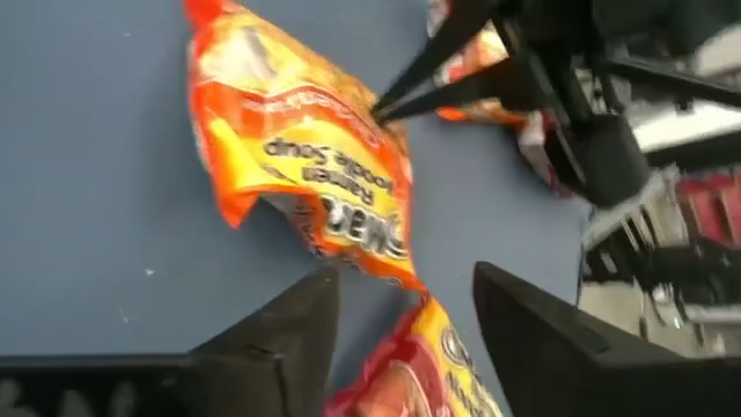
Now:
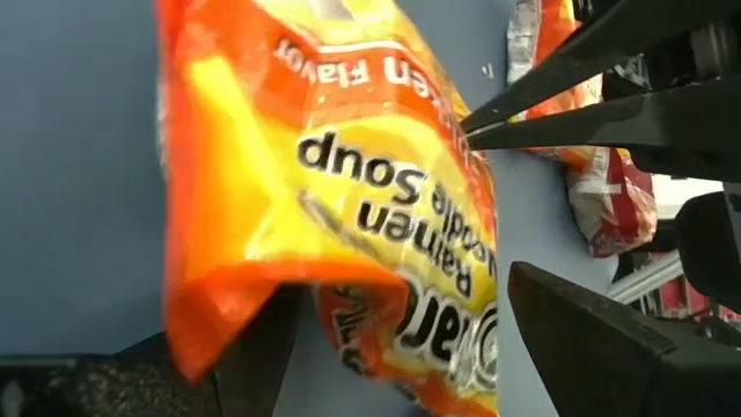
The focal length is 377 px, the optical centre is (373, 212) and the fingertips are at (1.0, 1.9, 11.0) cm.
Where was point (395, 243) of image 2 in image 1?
[320, 183]
